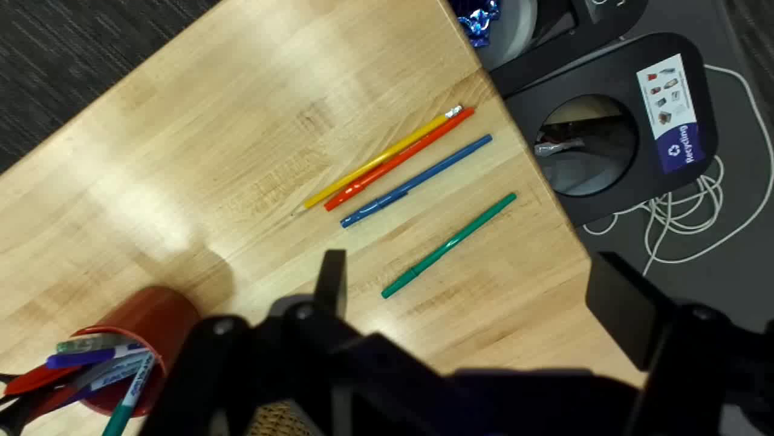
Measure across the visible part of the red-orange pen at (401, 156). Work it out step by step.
Physical size ~ 15.4 cm
Edge pixels: (325, 208), (473, 108)
Size in the image = sqrt((473 - 325)**2 + (208 - 108)**2) = 179 px
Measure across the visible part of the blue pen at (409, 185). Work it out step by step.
Physical size ~ 15.2 cm
Edge pixels: (341, 225), (492, 137)
Size in the image = sqrt((492 - 341)**2 + (225 - 137)**2) = 175 px
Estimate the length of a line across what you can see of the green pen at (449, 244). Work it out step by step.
Physical size ~ 15.4 cm
Edge pixels: (382, 296), (515, 195)
Size in the image = sqrt((515 - 382)**2 + (296 - 195)**2) = 167 px
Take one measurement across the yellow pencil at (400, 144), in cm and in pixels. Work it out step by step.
Physical size ~ 17.5 cm
Edge pixels: (293, 214), (461, 106)
Size in the image = sqrt((461 - 293)**2 + (214 - 106)**2) = 200 px
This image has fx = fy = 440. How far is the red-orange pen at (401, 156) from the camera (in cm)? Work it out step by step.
Distance = focal length * physical size / size in the image = 440 * 15.4 / 179 = 37.9 cm
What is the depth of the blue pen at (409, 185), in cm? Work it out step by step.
Distance = focal length * physical size / size in the image = 440 * 15.2 / 175 = 38.2 cm
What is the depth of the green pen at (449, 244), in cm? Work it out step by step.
Distance = focal length * physical size / size in the image = 440 * 15.4 / 167 = 40.6 cm
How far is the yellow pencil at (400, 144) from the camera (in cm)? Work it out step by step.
Distance = focal length * physical size / size in the image = 440 * 17.5 / 200 = 38.5 cm
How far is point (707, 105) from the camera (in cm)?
84.0
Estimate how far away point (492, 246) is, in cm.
40.9
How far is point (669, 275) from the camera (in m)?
1.59
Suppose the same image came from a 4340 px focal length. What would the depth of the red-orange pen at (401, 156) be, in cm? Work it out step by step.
Distance = focal length * physical size / size in the image = 4340 * 15.4 / 179 = 373.4 cm
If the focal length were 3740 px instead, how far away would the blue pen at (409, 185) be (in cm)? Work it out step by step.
Distance = focal length * physical size / size in the image = 3740 * 15.2 / 175 = 324.8 cm
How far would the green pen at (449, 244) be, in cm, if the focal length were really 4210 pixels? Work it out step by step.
Distance = focal length * physical size / size in the image = 4210 * 15.4 / 167 = 388.2 cm
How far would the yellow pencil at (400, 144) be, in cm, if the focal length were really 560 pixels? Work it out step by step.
Distance = focal length * physical size / size in the image = 560 * 17.5 / 200 = 49.0 cm
